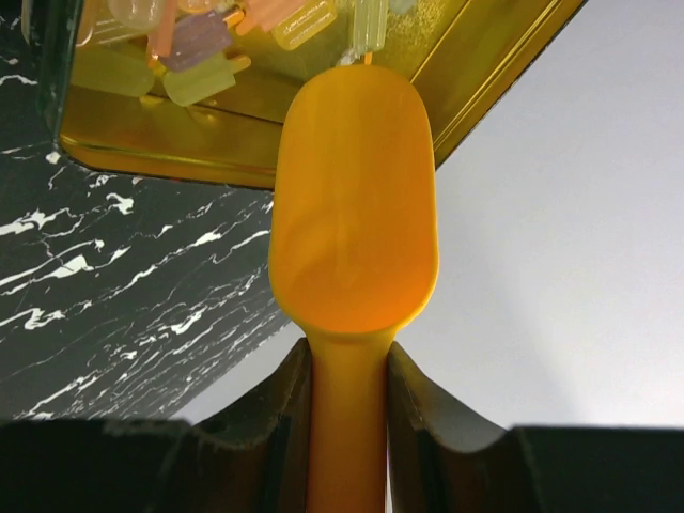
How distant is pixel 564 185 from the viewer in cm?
49.1

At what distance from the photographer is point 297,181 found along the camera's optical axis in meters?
0.121

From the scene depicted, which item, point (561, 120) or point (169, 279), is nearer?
point (169, 279)

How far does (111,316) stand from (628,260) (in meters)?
0.536

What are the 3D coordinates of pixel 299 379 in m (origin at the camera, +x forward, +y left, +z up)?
(0.106, 0.012, -0.030)

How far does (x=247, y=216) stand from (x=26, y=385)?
0.187 meters

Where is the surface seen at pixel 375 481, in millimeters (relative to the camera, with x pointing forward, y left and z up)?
(115, -8, -61)

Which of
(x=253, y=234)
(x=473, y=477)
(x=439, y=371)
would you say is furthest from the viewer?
(x=253, y=234)

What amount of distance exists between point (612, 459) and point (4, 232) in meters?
0.232

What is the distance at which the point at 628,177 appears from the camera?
0.448 metres

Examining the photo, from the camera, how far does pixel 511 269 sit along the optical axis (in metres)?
0.590

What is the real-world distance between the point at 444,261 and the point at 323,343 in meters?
0.558

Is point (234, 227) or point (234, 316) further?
point (234, 316)

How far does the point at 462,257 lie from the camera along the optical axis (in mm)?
629

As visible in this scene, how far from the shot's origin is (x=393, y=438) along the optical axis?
10.7 centimetres

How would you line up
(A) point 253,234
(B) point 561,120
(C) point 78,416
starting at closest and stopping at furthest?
1. (C) point 78,416
2. (A) point 253,234
3. (B) point 561,120

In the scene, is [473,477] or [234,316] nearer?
[473,477]

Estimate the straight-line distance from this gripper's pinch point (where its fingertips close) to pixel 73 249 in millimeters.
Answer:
163

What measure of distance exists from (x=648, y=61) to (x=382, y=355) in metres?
0.443

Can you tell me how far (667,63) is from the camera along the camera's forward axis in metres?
0.386

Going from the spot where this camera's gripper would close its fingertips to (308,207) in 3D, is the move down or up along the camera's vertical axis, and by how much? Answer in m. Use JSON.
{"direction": "up", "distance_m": 0.034}

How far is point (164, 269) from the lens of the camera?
299mm

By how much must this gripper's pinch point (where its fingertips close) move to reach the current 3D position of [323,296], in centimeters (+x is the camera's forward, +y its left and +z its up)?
(-3.4, 0.5, 1.0)

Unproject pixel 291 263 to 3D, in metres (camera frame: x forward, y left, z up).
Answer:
(0.117, 0.015, -0.001)

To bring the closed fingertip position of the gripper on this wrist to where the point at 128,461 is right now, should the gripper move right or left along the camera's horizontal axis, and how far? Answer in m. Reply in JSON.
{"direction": "left", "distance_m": 0.020}

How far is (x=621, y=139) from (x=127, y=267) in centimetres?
48.0

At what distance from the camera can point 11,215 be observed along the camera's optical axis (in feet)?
0.595
